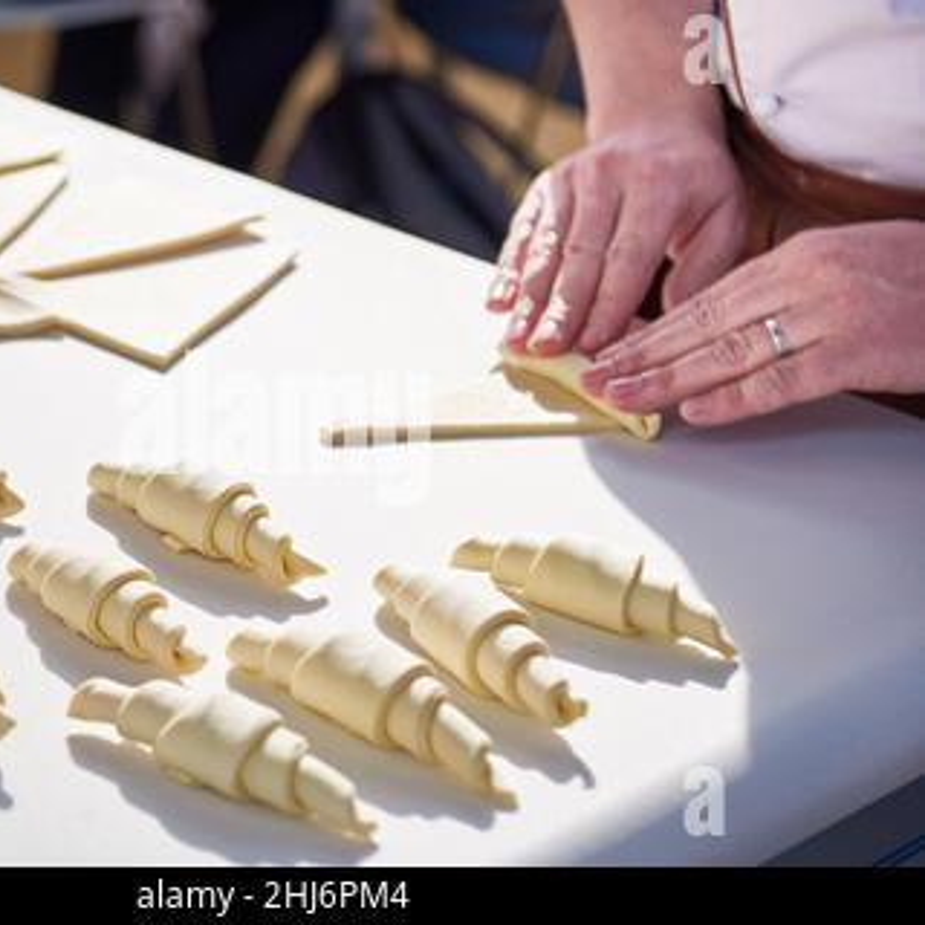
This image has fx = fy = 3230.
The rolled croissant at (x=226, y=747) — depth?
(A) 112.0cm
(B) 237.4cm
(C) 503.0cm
(A) 112.0cm
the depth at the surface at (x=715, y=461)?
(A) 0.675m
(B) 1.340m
(B) 1.340m
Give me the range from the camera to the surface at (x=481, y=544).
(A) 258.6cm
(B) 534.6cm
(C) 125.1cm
(C) 125.1cm
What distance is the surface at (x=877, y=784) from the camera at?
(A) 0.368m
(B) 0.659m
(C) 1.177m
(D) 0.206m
(C) 1.177m
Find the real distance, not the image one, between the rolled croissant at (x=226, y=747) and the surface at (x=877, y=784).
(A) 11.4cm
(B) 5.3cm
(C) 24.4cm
(C) 24.4cm
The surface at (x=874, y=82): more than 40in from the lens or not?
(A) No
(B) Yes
(B) Yes
